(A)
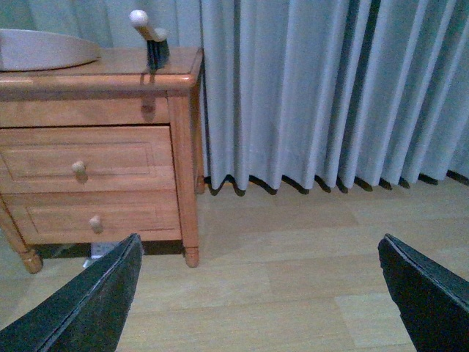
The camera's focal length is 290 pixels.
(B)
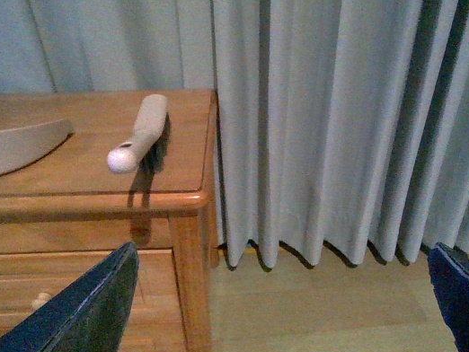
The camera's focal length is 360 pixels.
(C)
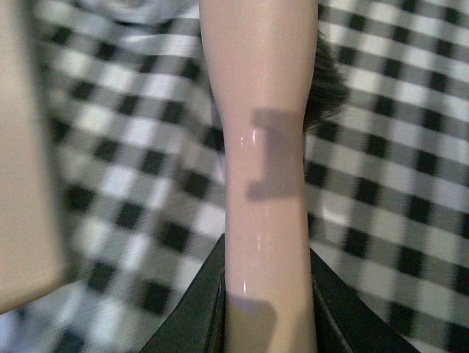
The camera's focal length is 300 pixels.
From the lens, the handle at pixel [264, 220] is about 7.7 cm away.
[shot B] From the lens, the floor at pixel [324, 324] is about 82.4 cm away.
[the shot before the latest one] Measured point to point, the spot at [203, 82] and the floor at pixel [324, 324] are 61.2 cm apart.
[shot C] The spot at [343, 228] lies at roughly 12.8 cm from the camera.
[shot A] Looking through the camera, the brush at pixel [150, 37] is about 58.0 cm away.
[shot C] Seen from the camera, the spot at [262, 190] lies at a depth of 8.0 cm.
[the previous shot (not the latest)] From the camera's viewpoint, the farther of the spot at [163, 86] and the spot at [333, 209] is the spot at [333, 209].
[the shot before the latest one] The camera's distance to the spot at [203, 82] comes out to 75.0 cm.
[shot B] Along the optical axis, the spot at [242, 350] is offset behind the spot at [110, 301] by 67.9 cm.
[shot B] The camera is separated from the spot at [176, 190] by 43.7 cm.
